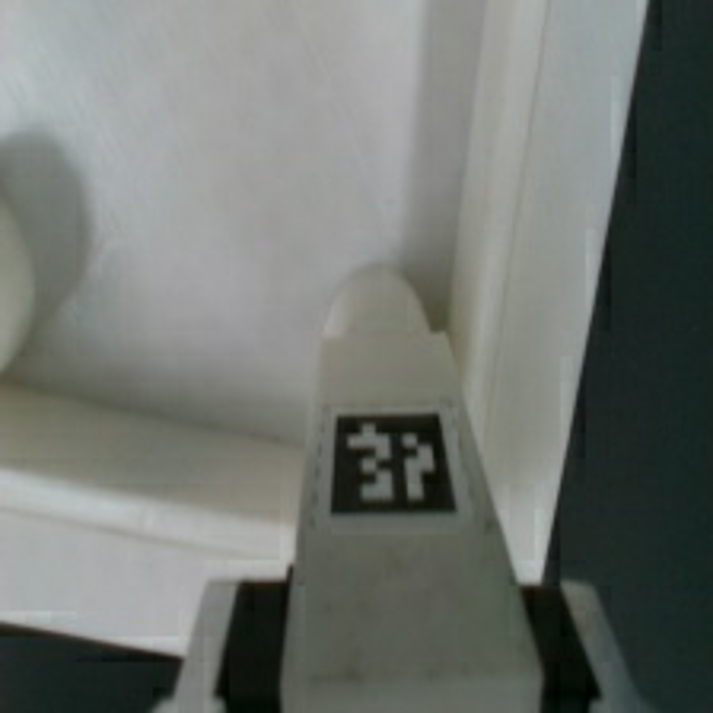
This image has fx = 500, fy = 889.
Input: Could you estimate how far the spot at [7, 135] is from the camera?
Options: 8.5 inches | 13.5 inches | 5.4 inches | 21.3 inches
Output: 5.4 inches
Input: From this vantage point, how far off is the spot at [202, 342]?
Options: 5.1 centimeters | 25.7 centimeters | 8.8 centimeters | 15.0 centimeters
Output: 15.0 centimeters
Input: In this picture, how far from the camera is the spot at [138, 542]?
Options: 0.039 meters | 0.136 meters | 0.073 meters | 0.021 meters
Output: 0.136 meters
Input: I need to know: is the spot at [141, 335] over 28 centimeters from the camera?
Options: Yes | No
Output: No
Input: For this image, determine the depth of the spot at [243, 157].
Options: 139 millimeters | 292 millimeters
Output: 139 millimeters
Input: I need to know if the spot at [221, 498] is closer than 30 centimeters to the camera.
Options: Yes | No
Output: Yes
